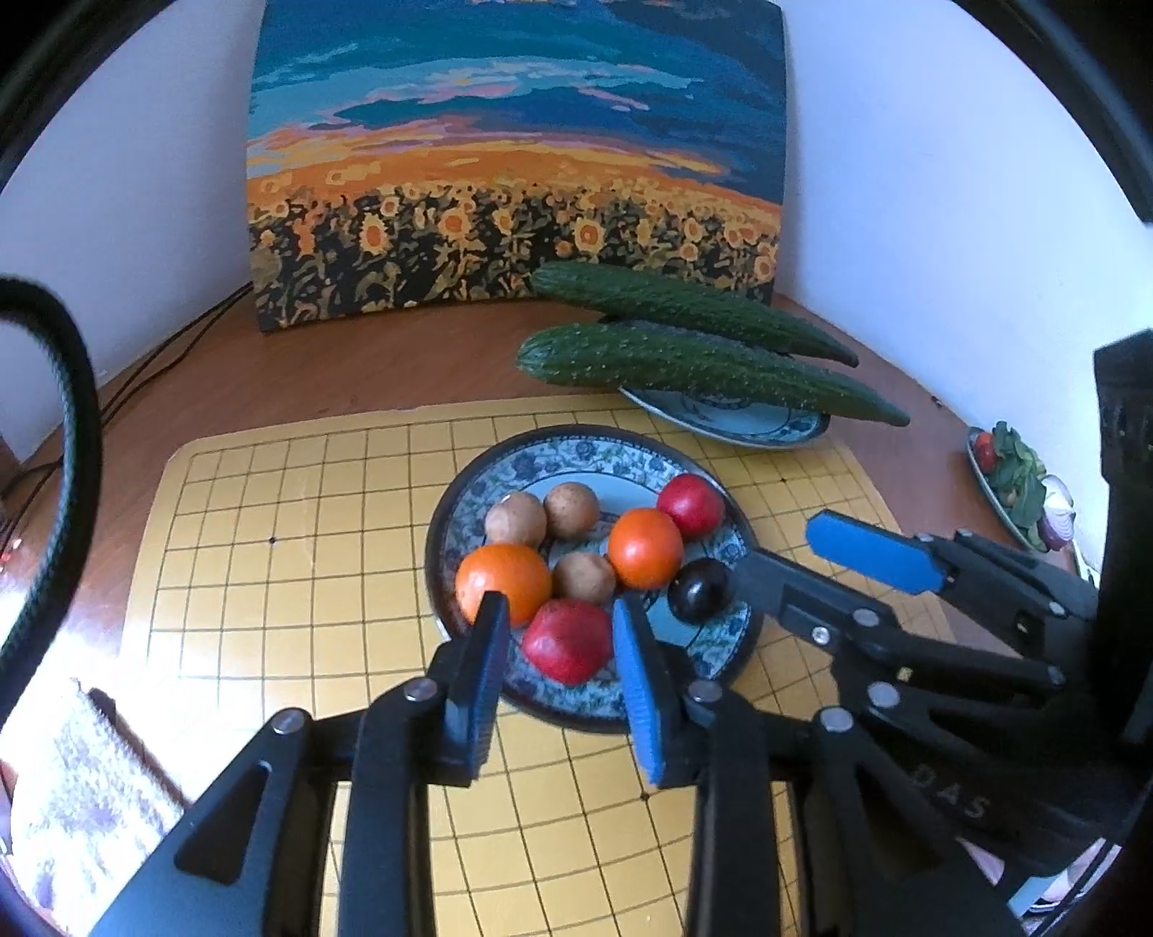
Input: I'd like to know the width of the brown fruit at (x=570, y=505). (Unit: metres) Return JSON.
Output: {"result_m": 0.023}
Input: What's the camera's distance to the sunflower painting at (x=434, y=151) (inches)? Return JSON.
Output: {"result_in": 9.9}
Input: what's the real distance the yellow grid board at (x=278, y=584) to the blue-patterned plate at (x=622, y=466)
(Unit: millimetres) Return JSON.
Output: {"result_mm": 178}
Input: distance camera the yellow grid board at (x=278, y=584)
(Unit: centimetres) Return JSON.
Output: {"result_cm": 16.7}
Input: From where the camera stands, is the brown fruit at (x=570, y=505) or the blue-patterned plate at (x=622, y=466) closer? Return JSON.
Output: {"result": "brown fruit"}
